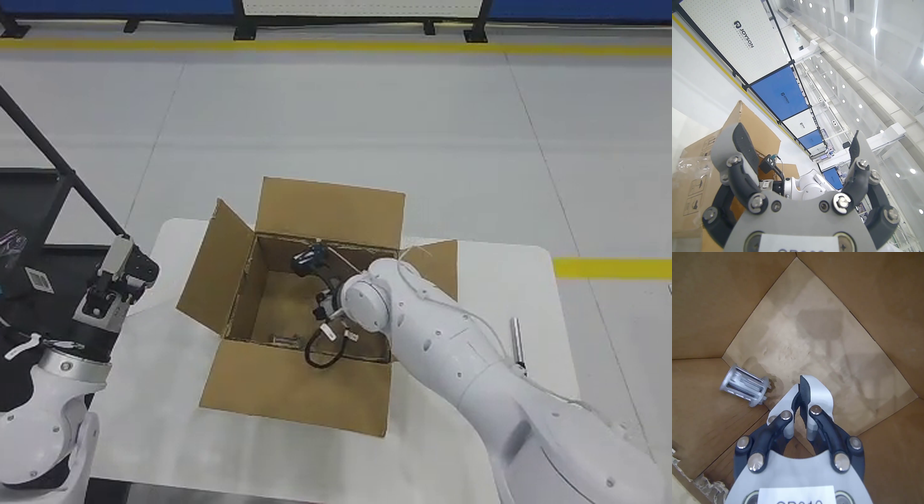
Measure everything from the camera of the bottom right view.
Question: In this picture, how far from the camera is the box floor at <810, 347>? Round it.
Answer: Somewhere near 19 cm.

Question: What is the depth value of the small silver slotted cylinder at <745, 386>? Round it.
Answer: Somewhere near 17 cm.

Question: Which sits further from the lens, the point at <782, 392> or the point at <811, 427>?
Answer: The point at <782, 392> is farther.

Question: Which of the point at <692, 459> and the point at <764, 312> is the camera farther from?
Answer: The point at <764, 312> is farther.

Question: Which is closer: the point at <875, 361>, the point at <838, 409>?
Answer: Closer: the point at <875, 361>

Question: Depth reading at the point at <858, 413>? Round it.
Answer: It's about 20 cm away.

